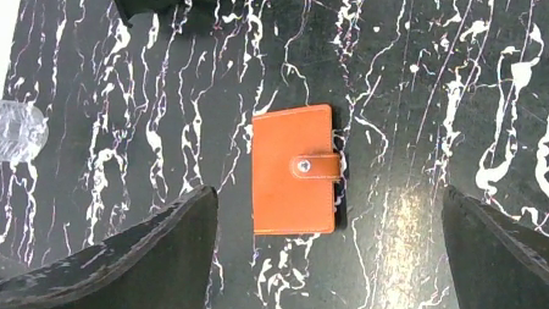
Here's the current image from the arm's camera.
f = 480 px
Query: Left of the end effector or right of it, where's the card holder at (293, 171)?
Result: left
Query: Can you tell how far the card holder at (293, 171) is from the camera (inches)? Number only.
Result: 15.2
